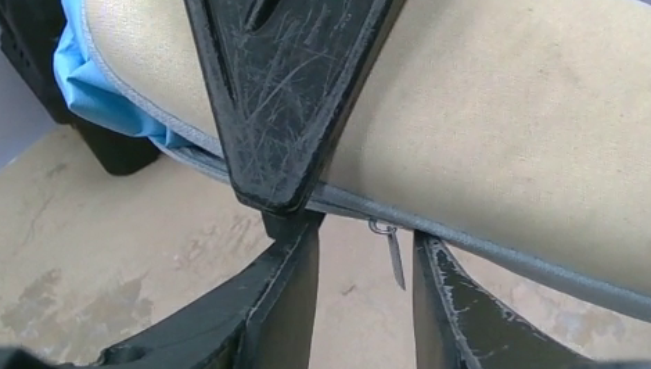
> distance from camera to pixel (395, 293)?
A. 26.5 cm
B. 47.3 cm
B
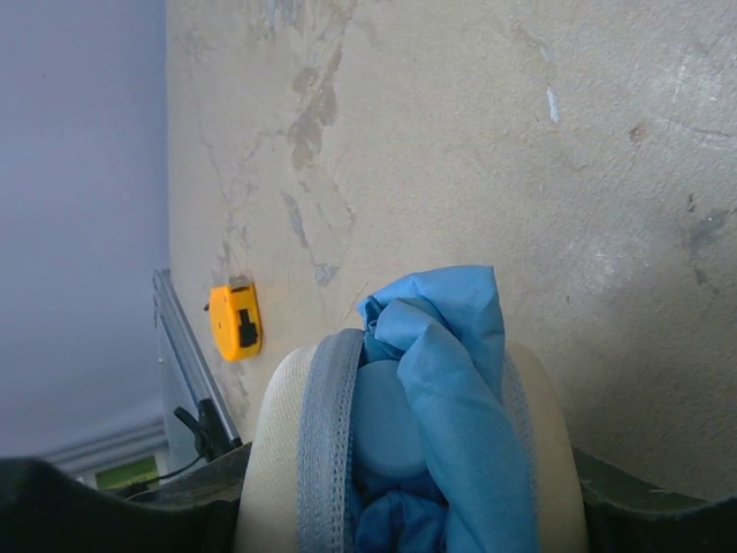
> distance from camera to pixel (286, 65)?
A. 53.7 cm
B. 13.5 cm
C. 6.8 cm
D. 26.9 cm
D
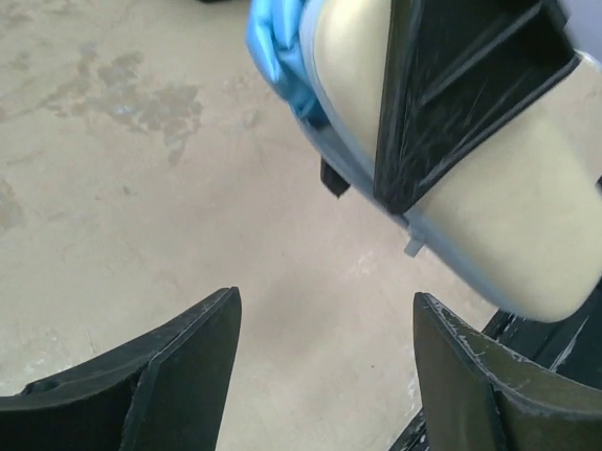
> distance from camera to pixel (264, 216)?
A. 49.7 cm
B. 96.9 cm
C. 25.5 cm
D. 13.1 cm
A
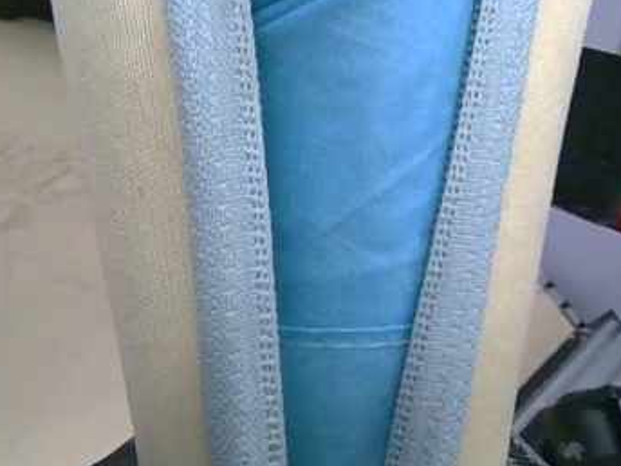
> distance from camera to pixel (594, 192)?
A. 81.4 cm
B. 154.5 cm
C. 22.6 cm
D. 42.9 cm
C
